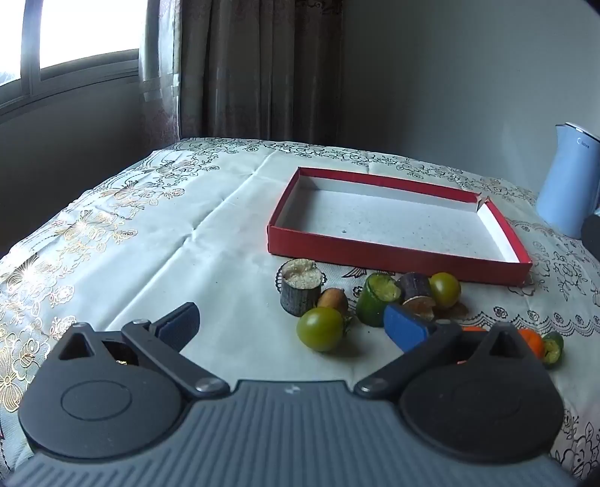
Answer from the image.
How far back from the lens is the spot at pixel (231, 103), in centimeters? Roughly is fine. 78
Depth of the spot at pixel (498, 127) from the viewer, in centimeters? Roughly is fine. 82
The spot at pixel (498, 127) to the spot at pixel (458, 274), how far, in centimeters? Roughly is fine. 97
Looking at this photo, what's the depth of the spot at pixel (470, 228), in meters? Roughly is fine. 0.36
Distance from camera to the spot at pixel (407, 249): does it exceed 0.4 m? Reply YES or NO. NO
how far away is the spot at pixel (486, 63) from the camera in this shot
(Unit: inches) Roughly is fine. 29
